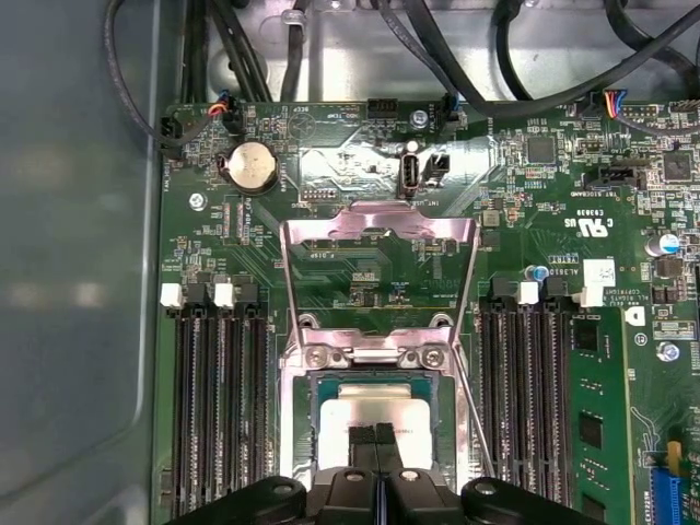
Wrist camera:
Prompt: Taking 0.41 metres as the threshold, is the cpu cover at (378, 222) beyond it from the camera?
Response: no

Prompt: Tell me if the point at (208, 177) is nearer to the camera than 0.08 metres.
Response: no

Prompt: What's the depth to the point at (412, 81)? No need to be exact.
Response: 0.20 metres from the camera.

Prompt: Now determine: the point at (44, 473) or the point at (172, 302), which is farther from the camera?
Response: The point at (172, 302) lies farther out.

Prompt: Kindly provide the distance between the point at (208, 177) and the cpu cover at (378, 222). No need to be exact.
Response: roughly 0.08 metres

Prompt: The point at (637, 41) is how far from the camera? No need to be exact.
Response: The camera is 0.18 metres from the point at (637, 41).

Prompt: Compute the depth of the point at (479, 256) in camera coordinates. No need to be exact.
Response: The point at (479, 256) sits about 0.18 metres away.

